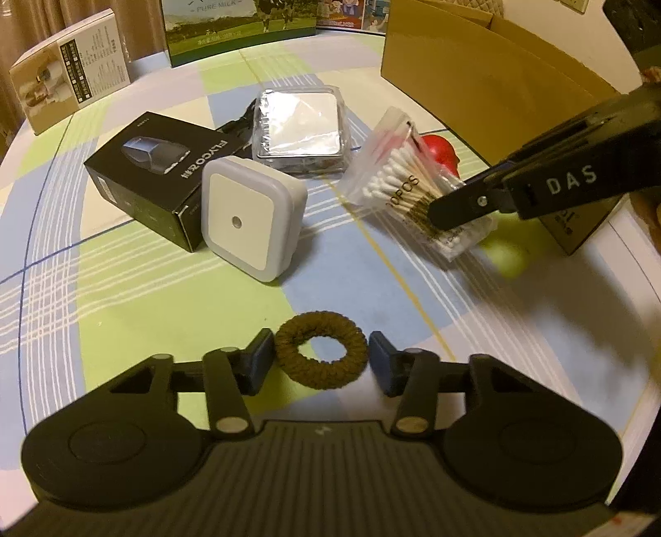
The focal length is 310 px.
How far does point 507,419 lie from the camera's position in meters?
0.055

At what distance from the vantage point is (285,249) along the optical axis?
6.83 inches

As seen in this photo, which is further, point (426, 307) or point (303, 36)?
point (303, 36)

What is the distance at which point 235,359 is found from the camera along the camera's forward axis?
0.359ft

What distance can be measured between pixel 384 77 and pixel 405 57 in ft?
0.194

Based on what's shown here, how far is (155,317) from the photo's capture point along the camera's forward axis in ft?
0.574

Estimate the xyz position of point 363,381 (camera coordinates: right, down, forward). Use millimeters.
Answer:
(23, 66, 162)

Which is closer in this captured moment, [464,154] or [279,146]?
[279,146]

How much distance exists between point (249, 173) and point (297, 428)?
5.27 inches

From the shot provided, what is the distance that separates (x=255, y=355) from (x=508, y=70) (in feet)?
0.962

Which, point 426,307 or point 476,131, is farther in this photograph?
point 476,131

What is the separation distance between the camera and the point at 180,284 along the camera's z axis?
0.188 metres

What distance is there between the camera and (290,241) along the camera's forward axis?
0.175 m

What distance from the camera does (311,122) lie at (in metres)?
0.228

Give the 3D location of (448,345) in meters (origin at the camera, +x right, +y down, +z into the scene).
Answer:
(0.077, 0.051, 0.175)

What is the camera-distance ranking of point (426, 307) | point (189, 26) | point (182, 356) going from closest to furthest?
1. point (182, 356)
2. point (426, 307)
3. point (189, 26)

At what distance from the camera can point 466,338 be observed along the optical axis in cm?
17.7

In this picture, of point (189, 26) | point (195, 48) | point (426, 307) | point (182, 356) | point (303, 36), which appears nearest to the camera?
point (182, 356)

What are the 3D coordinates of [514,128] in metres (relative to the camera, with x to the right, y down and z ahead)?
(0.177, -0.124, 0.225)

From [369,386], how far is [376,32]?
2.099 feet

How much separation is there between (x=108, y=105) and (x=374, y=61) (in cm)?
41.2

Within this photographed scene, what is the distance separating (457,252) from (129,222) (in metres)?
0.245

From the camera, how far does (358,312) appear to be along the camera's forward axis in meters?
0.185
